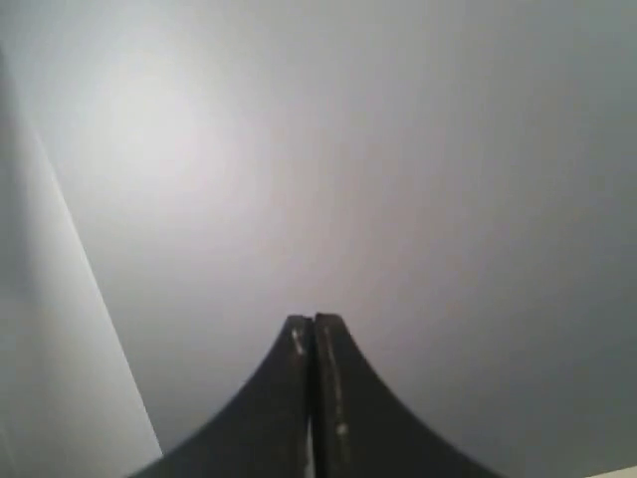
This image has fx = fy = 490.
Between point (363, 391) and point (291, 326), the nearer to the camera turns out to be point (363, 391).
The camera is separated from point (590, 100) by 0.46 m.
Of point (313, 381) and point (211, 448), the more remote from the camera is point (313, 381).
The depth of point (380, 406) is 0.08 m.
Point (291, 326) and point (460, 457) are 0.05 m apart.
